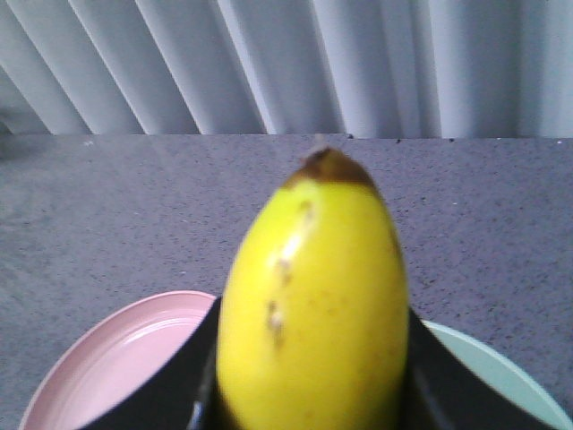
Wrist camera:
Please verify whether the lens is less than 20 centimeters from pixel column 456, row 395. yes
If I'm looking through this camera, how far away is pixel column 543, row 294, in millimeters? around 334 millimeters
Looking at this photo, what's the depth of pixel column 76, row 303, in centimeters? around 50 centimeters
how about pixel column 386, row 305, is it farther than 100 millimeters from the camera no
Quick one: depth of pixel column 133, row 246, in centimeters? around 56 centimeters
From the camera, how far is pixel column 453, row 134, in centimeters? around 53 centimeters
